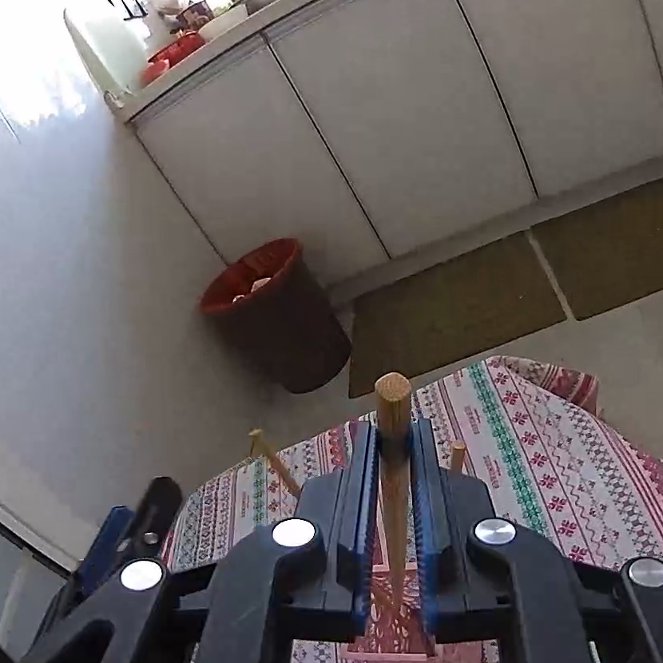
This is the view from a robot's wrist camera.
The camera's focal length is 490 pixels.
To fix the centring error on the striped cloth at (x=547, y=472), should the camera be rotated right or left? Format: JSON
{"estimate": "right"}
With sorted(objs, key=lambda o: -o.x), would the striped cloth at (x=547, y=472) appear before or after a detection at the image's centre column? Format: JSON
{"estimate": "before"}
